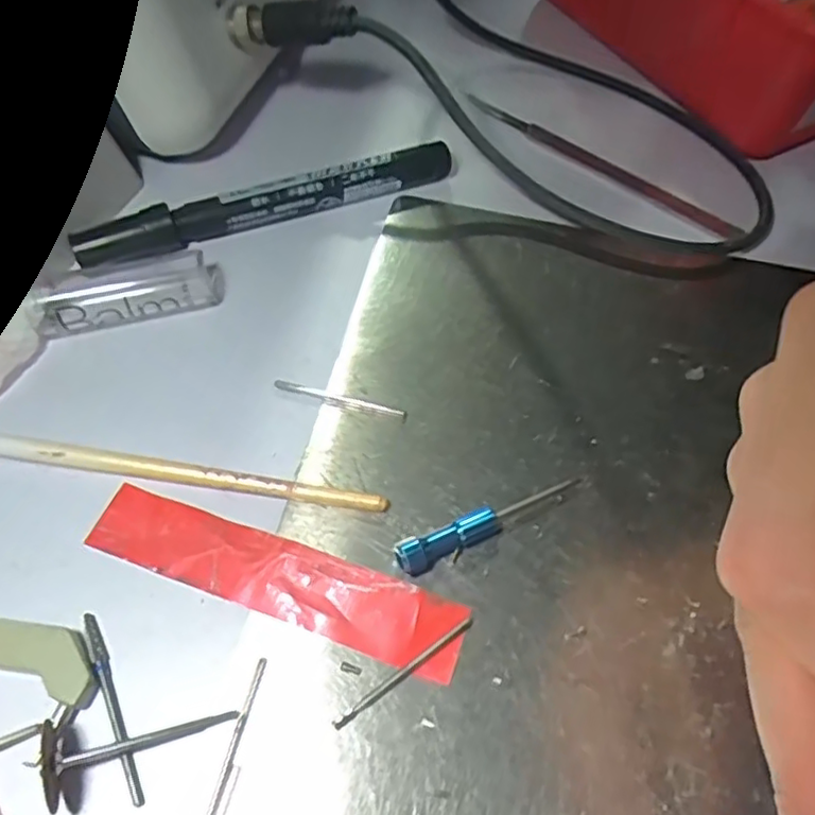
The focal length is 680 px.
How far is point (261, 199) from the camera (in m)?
0.253
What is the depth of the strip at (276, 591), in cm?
18.8
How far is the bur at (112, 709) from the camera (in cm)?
17.0
